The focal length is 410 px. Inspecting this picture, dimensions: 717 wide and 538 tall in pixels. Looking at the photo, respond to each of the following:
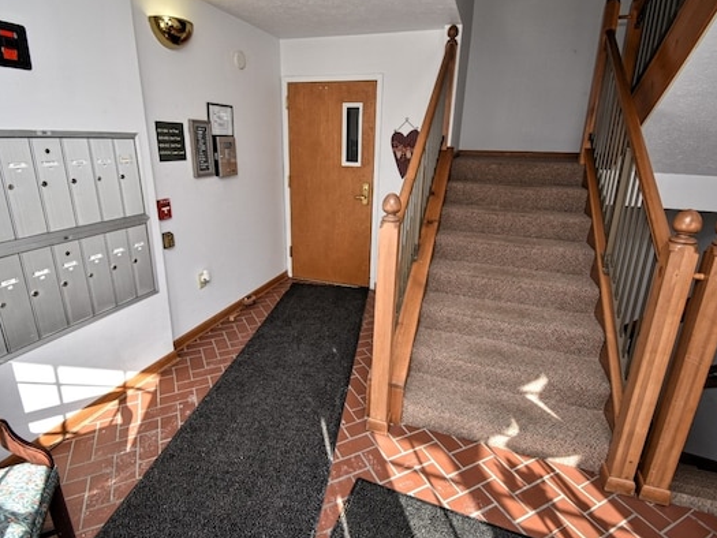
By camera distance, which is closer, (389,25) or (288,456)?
(288,456)

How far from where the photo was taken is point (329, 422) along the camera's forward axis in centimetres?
243

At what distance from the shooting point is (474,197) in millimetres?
3298

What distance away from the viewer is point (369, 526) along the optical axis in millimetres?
1791

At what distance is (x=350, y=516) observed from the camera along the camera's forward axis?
1835 millimetres

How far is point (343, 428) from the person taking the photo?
2.37 meters

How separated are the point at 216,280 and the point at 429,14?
273 centimetres

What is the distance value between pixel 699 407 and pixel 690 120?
7.70 ft

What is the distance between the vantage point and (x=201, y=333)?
338 centimetres

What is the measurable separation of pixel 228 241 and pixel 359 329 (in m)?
1.41

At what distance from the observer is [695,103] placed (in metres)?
2.30

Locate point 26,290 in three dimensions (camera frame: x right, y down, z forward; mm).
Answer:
(-1644, 104, 1959)

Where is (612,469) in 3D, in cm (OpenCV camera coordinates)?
(121, 96, 200)

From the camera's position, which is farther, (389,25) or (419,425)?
(389,25)

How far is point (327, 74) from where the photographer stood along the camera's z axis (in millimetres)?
3918

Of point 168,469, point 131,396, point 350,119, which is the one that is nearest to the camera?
point 168,469

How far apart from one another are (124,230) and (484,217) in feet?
8.20

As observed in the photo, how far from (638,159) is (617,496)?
5.45 ft

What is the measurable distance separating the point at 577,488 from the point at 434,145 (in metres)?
2.40

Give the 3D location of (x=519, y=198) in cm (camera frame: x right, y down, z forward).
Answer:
(127, -56, 323)

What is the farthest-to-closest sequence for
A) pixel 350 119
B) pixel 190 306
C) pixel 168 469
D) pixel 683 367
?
pixel 350 119 > pixel 190 306 > pixel 168 469 > pixel 683 367

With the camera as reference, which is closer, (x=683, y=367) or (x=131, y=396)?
(x=683, y=367)

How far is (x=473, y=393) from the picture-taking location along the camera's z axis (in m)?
2.43
